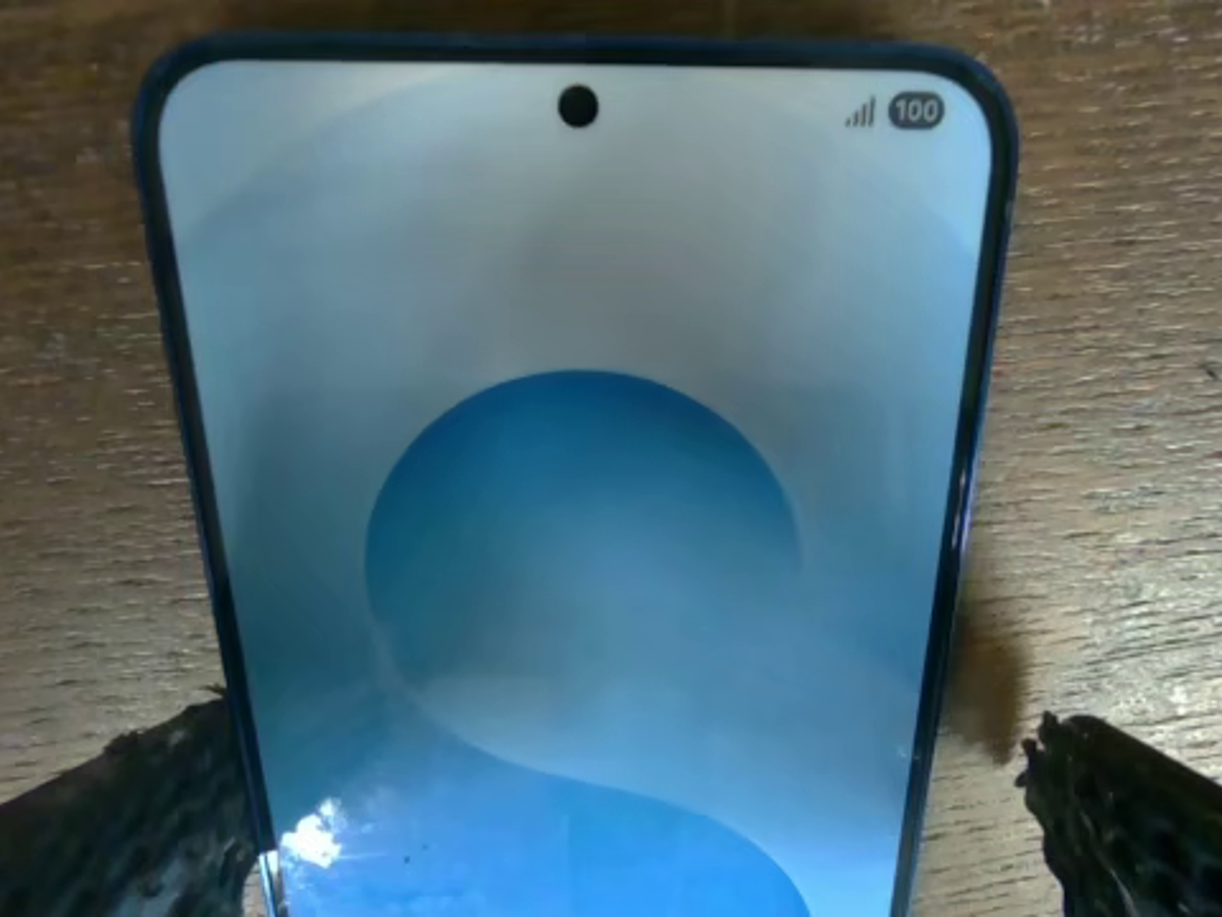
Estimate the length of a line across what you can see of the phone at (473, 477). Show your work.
Real span ≈ 7.7 cm
Edges: (191, 473), (970, 485)
Apparent span = √((970 - 191)² + (485 - 473)²) = 779 px
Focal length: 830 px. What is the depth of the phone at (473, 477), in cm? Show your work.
Distance = focal length × real span / apparent span = 830 × 7.7 / 779 = 8.2 cm
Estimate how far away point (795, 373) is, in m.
0.079
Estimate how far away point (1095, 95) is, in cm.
8.1
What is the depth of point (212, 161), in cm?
7.1
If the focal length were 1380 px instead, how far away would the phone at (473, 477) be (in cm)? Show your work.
Distance = focal length × real span / apparent span = 1380 × 7.7 / 779 = 13.6 cm
